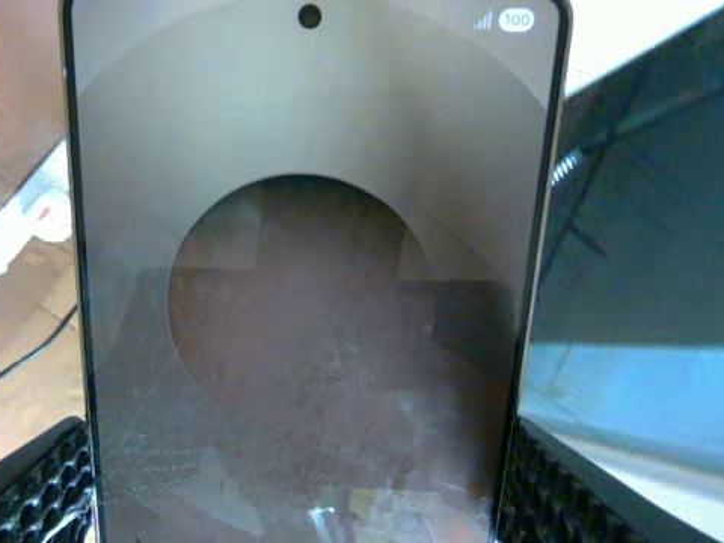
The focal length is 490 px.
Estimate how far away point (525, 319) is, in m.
0.09
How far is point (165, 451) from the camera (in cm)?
9.1
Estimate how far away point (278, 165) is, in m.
0.08
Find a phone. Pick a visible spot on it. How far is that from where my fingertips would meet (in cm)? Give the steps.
Where the fingertips would meet: pixel (291, 445), depth: about 9.5 cm
Phone: pixel (311, 141), depth: about 7.9 cm
Forward = object depth - fingertip depth = 7.9 - 9.5 = -1.6 cm
Right of the fingertips: about 0.3 cm
Down from the fingertips: about -5.5 cm
Straight-line distance = sqrt(forward^2 + right^2 + down^2) = sqrt((-1.6)^2 + 0.3^2 + (-5.5)^2) = 5.7 cm
